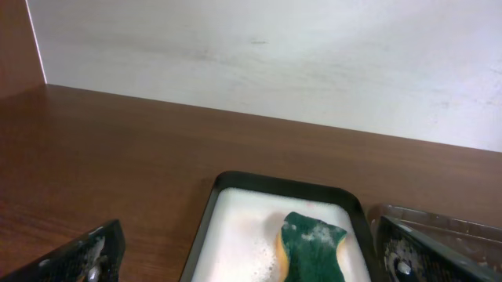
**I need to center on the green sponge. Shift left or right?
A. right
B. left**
A.

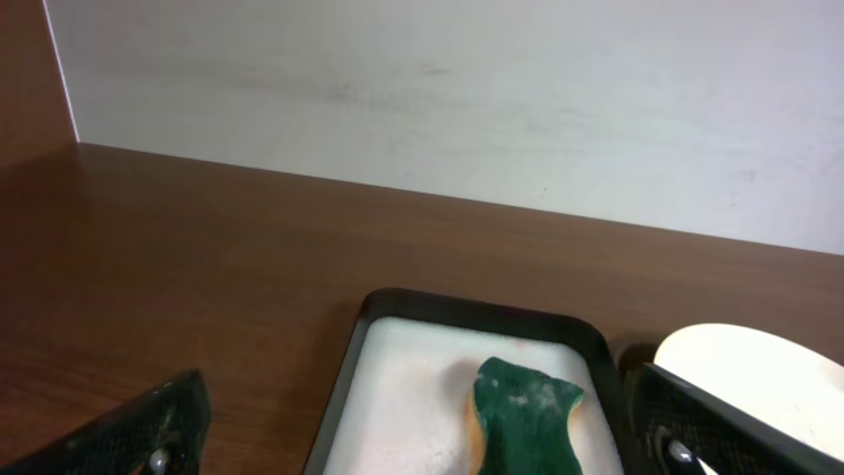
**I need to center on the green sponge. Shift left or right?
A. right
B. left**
A.

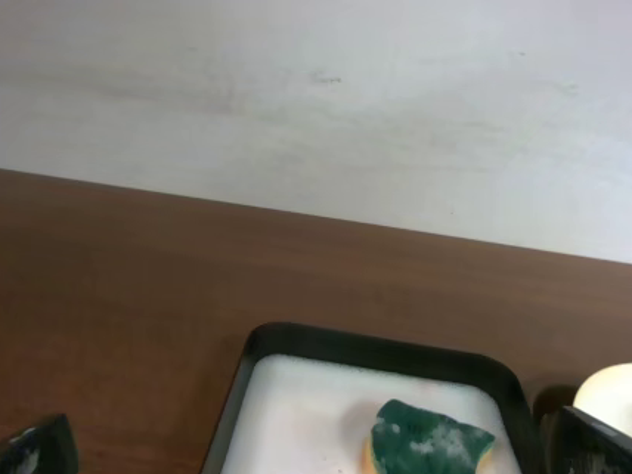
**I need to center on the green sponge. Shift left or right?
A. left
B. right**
B.

